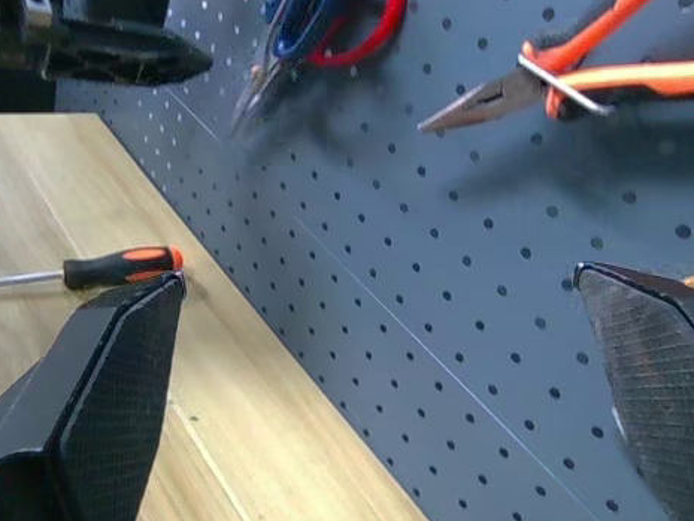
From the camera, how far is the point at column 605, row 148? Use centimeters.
24.1
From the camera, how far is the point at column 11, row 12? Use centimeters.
23.3
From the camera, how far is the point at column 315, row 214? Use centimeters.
37.3
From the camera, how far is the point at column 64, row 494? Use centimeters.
6.4
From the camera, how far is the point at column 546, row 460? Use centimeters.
28.8
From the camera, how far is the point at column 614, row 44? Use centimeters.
22.4
